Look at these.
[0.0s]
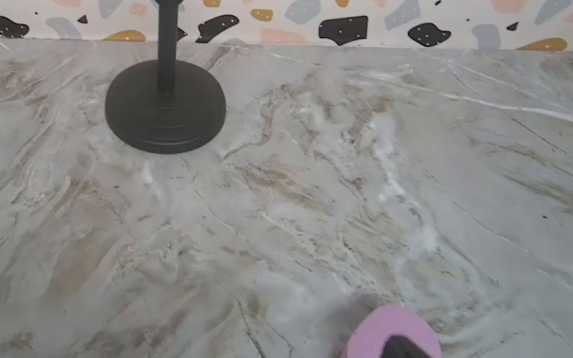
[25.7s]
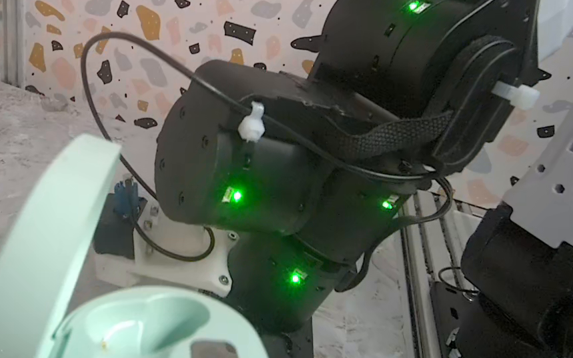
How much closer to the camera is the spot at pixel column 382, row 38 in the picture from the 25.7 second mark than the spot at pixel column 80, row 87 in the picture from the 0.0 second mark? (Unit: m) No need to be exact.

0.18 metres.

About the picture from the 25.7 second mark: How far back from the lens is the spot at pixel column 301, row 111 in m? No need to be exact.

Around 0.19 metres.

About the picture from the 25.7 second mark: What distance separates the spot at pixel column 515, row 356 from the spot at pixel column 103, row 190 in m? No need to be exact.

Around 0.44 metres.

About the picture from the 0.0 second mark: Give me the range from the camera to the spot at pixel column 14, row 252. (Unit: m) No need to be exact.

Around 0.29 metres.

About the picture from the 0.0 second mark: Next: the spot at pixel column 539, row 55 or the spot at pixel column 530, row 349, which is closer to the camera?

The spot at pixel column 530, row 349.

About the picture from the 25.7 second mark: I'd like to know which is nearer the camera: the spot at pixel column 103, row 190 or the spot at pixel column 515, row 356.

The spot at pixel column 103, row 190.

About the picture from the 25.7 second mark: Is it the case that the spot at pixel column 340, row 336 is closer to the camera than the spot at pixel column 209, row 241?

Nope.

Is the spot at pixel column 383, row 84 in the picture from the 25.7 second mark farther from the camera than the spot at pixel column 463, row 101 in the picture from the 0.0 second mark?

Nope.

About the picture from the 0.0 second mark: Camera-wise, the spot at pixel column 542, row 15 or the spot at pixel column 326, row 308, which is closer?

The spot at pixel column 326, row 308.

